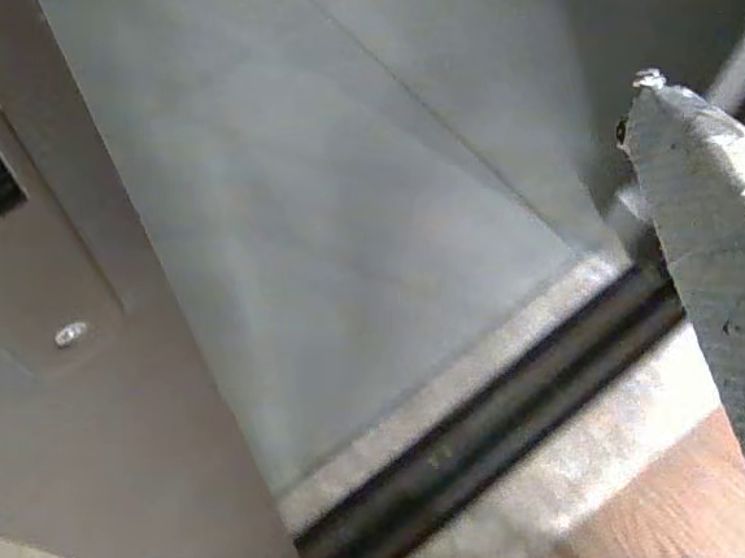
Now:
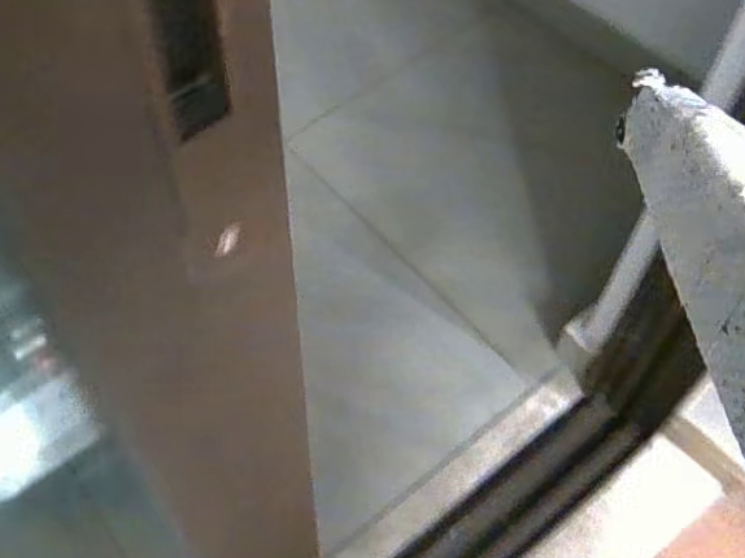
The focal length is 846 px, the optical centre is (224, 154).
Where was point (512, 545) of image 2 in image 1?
[559, 409]
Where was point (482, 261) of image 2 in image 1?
[529, 129]
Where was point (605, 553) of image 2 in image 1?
[657, 416]
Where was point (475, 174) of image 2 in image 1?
[522, 38]
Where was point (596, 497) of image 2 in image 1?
[646, 363]
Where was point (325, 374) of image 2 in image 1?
[367, 245]
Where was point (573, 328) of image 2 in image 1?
[624, 196]
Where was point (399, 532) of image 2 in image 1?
[443, 397]
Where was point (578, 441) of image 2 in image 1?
[627, 309]
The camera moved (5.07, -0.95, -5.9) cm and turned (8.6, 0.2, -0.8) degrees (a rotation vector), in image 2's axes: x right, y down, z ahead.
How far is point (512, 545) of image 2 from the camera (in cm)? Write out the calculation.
Match in image 1: (559, 409)
Lens distortion: small
With the camera's turn undone = (559, 409) rotated by (-8.6, -0.2, 0.8) degrees = (571, 560)
Disparity in x = 571 - 512 = 59 px
Pixels from centre = 571 - 224 = 347 px
Depth = (focal length * move right - pixels from centre * move ahead) / disparity = (846 * 5.07 - 347 * (-5.9)) / 59 = (4289.22 - (-2047.3)) / 59 = 6336.52 / 59 = 107.4 cm
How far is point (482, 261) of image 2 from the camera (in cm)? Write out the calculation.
Match in image 1: (529, 129)
Lens distortion: small
With the camera's turn undone = (529, 129) rotated by (-8.6, -0.2, 0.8) degrees = (527, 261)
Disparity in x = 527 - 482 = 45 px
Pixels from centre = 527 - 224 = 303 px
Depth = (focal length * move right - pixels from centre * move ahead) / disparity = (846 * 5.07 - 303 * (-5.9)) / 45 = (4289.22 - (-1787.7)) / 45 = 6076.92 / 45 = 135.0 cm
